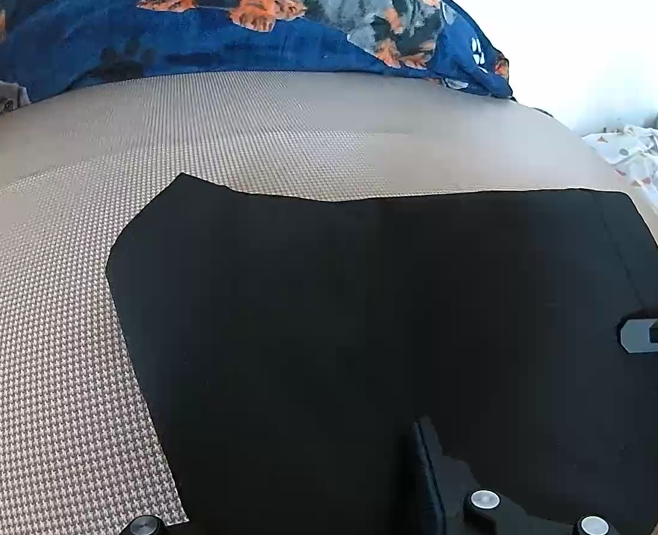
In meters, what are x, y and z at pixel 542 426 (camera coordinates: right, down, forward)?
(0.092, 0.066, 0.131)

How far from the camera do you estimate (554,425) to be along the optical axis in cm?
13.2

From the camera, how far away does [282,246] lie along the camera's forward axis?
0.530ft

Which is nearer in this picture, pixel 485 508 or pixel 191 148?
pixel 485 508

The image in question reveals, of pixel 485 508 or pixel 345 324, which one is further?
pixel 345 324

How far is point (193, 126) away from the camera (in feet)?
0.869

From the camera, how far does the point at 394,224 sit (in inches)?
7.46

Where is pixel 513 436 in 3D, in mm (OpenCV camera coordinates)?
(76, 67, 128)

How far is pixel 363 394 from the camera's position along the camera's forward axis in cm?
12.7

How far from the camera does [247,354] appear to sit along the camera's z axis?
12.4 centimetres

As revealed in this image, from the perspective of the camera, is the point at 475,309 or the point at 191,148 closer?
the point at 475,309

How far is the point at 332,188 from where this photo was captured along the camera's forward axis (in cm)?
23.9

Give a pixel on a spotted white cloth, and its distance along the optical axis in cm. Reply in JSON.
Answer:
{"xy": [654, 160], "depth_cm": 74.6}

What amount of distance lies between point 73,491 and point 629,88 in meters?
1.345

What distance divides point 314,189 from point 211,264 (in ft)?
0.358

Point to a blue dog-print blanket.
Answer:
(220, 15)

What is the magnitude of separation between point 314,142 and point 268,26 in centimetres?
19.2

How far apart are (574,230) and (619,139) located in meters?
0.977

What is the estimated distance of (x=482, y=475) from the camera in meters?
0.117

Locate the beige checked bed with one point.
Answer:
(15, 377)
